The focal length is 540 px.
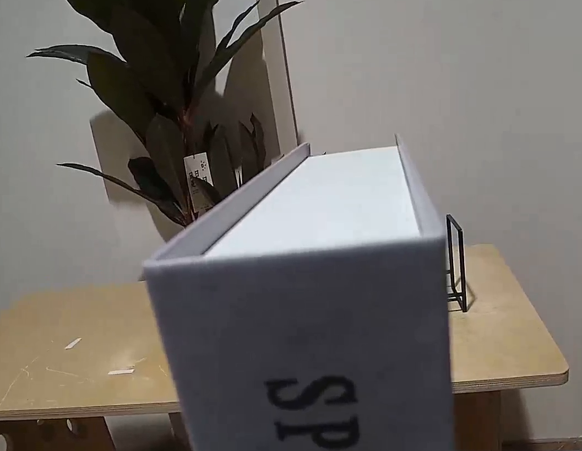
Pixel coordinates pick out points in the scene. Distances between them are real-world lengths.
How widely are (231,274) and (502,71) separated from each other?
57.11 inches

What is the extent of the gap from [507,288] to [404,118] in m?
0.671

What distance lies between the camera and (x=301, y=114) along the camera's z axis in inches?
59.56

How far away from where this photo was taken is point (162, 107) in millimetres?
1239

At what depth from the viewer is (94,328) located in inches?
42.62

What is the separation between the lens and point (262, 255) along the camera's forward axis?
0.078 m

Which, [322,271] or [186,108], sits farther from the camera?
[186,108]

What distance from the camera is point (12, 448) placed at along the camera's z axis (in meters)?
1.139

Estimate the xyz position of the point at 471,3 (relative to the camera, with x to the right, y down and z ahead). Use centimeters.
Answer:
(44.4, -56.7, 134.4)

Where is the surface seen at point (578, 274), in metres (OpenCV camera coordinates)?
(0.810, 0.121, 1.422)

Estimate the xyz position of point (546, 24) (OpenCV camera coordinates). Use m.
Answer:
(0.629, -0.518, 1.308)

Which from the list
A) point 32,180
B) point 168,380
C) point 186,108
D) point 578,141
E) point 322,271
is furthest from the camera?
point 32,180

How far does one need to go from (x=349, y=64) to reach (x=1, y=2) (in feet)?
3.442

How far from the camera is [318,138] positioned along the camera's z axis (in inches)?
59.72

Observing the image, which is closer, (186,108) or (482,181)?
(186,108)

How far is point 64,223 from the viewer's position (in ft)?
5.717

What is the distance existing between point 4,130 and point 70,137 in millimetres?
241

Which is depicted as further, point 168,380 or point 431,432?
point 168,380

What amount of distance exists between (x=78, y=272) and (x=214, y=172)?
2.488 feet

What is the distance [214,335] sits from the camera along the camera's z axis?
0.271 ft

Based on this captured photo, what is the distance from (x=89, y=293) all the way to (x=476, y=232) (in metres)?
1.033

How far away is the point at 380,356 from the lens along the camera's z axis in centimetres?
8.0

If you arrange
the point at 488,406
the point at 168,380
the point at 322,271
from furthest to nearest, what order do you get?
the point at 168,380 → the point at 488,406 → the point at 322,271
